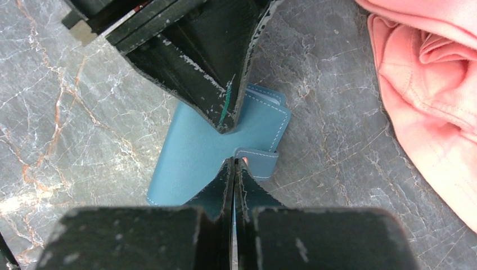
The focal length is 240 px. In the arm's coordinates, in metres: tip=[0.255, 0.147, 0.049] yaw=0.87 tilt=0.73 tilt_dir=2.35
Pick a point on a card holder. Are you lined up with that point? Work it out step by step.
Card holder: at (197, 148)
Where the gripper would land, going straight down: (232, 154)
Offset right in the image ~ -0.024 m
Offset up in the image ~ 0.003 m
Image right, in the arm's axes = (cos(yaw), sin(yaw)) = (cos(0.87), sin(0.87)) = (0.645, 0.764)
Image up, in the arm's axes = (-sin(yaw), cos(yaw)) = (-0.764, 0.645)
Move = offset right * image right + offset up * image up = -0.024 * (0.645, 0.764) + 0.003 * (-0.764, 0.645) = (-0.018, -0.016) m
Goal = tip + move = (0.255, 0.147) + (-0.018, -0.016) = (0.237, 0.131) m
Length of the move = sqrt((-0.018)**2 + (-0.016)**2) = 0.024 m
Lined up (within 0.02 m)? 0.024 >= 0.02, so no
